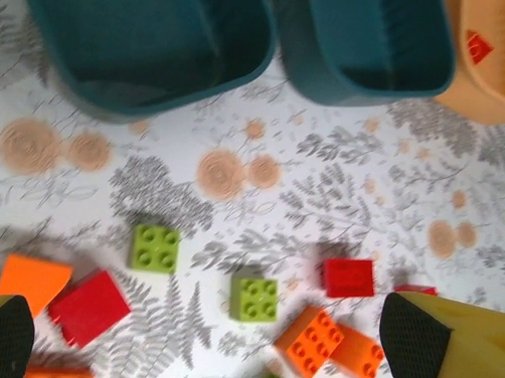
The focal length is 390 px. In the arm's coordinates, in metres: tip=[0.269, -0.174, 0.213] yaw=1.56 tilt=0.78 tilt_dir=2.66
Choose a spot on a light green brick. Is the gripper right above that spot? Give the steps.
Light green brick: at (156, 243)
Where the gripper would land: (95, 280)
Gap right in the picture ≈ 0.042 m
Gap up in the picture ≈ 0.022 m
Picture right, in the arm's axes = (cos(yaw), sin(yaw)) = (cos(1.56), sin(1.56)) = (0.011, 1.000)
Picture up, in the arm's axes = (-sin(yaw), cos(yaw)) = (-1.000, 0.011)
Move = gap right * picture right + gap up * picture up = 0.042 * (0.011, 1.000) + 0.022 * (-1.000, 0.011) = (-0.022, 0.042) m
Target = tip + move = (0.269, -0.174) + (-0.022, 0.042) = (0.247, -0.132) m
Length of the move = sqrt((-0.022)^2 + 0.042^2) = 0.047 m
Lined up (within 0.02 m)? 0.047 >= 0.02, so no
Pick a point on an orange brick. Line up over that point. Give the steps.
Orange brick: at (312, 338)
Where the gripper would land: (95, 280)
Gap right in the picture ≈ 0.171 m
Gap up in the picture ≈ -0.051 m
Picture right, in the arm's axes = (cos(yaw), sin(yaw)) = (cos(1.56), sin(1.56)) = (0.011, 1.000)
Picture up, in the arm's axes = (-sin(yaw), cos(yaw)) = (-1.000, 0.011)
Move = gap right * picture right + gap up * picture up = 0.171 * (0.011, 1.000) + (-0.051) * (-1.000, 0.011) = (0.053, 0.170) m
Target = tip + move = (0.269, -0.174) + (0.053, 0.170) = (0.322, -0.004) m
Length of the move = sqrt(0.053^2 + 0.170^2) = 0.178 m
Lined up before moving (within 0.02 m)? 0.178 >= 0.02, so no
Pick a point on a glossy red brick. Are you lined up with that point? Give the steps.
Glossy red brick: at (93, 306)
Where the gripper would land: (95, 280)
Gap right in the picture ≈ -0.002 m
Gap up in the picture ≈ -0.016 m
Picture right, in the arm's axes = (cos(yaw), sin(yaw)) = (cos(1.56), sin(1.56)) = (0.011, 1.000)
Picture up, in the arm's axes = (-sin(yaw), cos(yaw)) = (-1.000, 0.011)
Move = gap right * picture right + gap up * picture up = -0.002 * (0.011, 1.000) + (-0.016) * (-1.000, 0.011) = (0.016, -0.002) m
Target = tip + move = (0.269, -0.174) + (0.016, -0.002) = (0.285, -0.176) m
Length of the move = sqrt(0.016^2 + (-0.002)^2) = 0.016 m
Lined up (within 0.02 m)? 0.016 < 0.02, so yes
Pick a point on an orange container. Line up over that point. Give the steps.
Orange container: at (471, 95)
Where the gripper would land: (95, 280)
Gap right in the picture ≈ 0.360 m
Gap up in the picture ≈ 0.169 m
Picture right, in the arm's axes = (cos(yaw), sin(yaw)) = (cos(1.56), sin(1.56)) = (0.011, 1.000)
Picture up, in the arm's axes = (-sin(yaw), cos(yaw)) = (-1.000, 0.011)
Move = gap right * picture right + gap up * picture up = 0.360 * (0.011, 1.000) + 0.169 * (-1.000, 0.011) = (-0.165, 0.362) m
Target = tip + move = (0.269, -0.174) + (-0.165, 0.362) = (0.104, 0.188) m
Length of the move = sqrt((-0.165)^2 + 0.362^2) = 0.398 m
Lined up before moving (within 0.02 m)? 0.398 >= 0.02, so no
